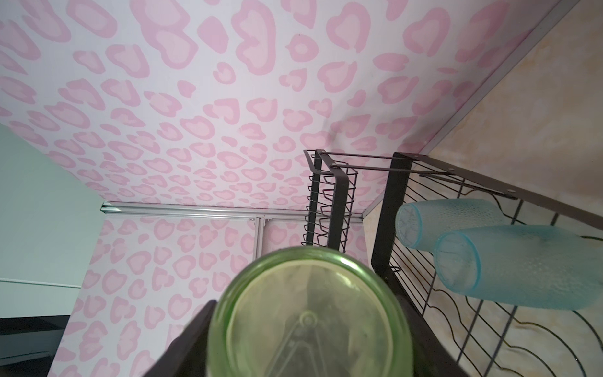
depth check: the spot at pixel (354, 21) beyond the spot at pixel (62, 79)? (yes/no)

No.

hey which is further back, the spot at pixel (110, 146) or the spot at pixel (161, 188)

The spot at pixel (161, 188).

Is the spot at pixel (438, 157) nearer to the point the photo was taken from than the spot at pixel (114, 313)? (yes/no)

Yes.

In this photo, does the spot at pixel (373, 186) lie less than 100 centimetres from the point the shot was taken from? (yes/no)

Yes.

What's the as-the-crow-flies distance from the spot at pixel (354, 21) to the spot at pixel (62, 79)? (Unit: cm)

51.1 centimetres.

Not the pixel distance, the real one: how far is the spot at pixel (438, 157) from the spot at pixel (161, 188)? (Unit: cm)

79.0 centimetres.

